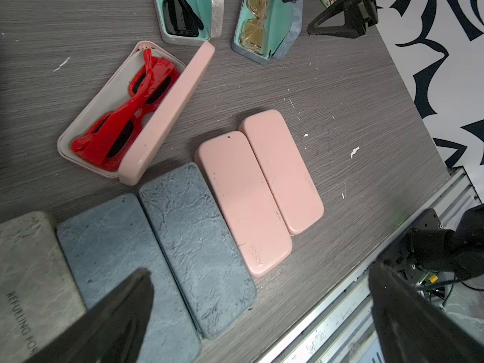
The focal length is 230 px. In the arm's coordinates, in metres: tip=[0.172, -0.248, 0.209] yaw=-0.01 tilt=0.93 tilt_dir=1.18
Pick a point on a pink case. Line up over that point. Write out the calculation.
Pink case: at (225, 159)
Going straight down, the gripper lands at: (185, 262)
Gap right in the image ≈ 0.036 m
Gap up in the image ≈ 0.107 m
Image right, in the arm's axes = (cos(yaw), sin(yaw)) = (cos(-0.01), sin(-0.01)) = (1.000, -0.010)
Image up, in the arm's axes = (-sin(yaw), cos(yaw)) = (0.010, 1.000)
Move = gap right × image right + gap up × image up = 0.036 × (1.000, -0.010) + 0.107 × (0.010, 1.000) = (0.037, 0.107) m
Goal = tip + move = (0.172, -0.248) + (0.037, 0.107) = (0.209, -0.141) m
Length of the move = √(0.037² + 0.107²) = 0.113 m
Lined up to begin with (within 0.02 m)? 0.113 ≥ 0.02, so no
